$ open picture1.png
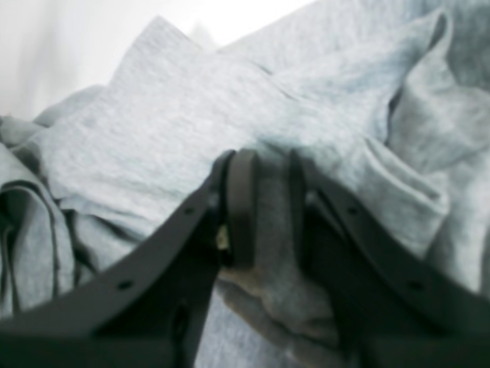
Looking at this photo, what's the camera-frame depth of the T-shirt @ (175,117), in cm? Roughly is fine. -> 14
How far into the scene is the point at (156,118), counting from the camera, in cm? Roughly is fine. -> 14
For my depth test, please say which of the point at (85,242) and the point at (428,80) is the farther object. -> point at (85,242)
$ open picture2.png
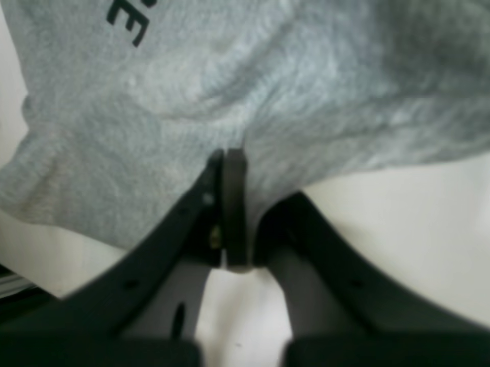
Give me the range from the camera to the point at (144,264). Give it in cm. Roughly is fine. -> 6
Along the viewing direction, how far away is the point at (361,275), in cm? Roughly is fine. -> 6
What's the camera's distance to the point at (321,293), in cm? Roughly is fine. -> 6
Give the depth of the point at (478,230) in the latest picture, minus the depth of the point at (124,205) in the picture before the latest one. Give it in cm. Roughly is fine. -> -4
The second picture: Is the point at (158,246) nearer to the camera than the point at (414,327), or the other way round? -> point at (414,327)
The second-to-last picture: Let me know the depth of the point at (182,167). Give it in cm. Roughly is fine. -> 14
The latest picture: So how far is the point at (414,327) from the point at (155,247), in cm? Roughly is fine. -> 6
